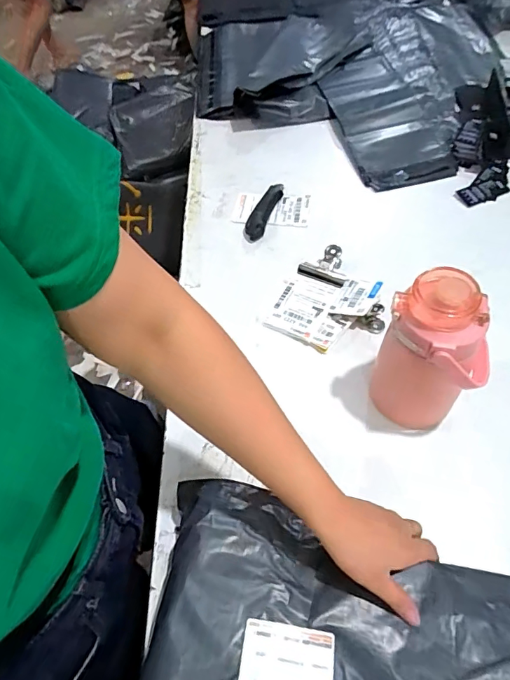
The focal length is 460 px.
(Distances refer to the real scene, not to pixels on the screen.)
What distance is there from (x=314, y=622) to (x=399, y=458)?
8.45 inches

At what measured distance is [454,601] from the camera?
40.8 centimetres

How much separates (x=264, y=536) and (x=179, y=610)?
9.7cm

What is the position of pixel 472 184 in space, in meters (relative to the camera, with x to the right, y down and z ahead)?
(0.378, -0.271, 0.804)

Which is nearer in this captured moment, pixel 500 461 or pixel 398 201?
pixel 500 461

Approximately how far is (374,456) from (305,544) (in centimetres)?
15.6

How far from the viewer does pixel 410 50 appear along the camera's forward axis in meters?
1.053

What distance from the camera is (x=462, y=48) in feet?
3.500

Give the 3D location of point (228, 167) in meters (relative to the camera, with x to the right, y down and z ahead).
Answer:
(-0.050, -0.326, 0.877)

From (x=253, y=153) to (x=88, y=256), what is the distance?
28.82 inches

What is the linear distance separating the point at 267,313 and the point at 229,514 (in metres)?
0.302

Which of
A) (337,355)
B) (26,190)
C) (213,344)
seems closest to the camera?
(26,190)

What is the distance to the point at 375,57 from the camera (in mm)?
1023

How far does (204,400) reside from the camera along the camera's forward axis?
351mm

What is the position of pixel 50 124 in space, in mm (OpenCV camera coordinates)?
(-115, -121, 261)

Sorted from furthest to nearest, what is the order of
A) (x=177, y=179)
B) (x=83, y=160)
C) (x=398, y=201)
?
(x=177, y=179)
(x=398, y=201)
(x=83, y=160)

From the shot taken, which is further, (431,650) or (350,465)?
(350,465)

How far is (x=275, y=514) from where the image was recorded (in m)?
0.460

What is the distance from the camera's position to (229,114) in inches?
37.36

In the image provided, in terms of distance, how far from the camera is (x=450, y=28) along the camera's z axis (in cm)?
114.3

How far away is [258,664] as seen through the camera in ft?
1.240

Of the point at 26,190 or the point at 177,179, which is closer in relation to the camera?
the point at 26,190

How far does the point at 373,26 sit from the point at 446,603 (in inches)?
47.46
